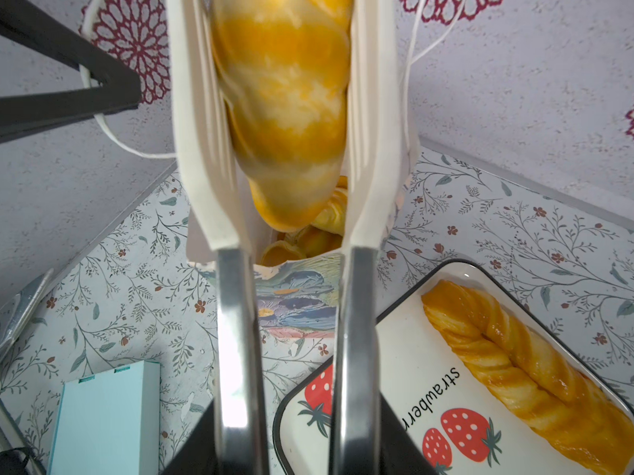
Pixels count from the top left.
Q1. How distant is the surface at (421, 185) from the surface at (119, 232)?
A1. Approx. 54.9 cm.

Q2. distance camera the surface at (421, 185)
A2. Approx. 48.7 cm.

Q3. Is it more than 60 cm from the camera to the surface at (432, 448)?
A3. No.

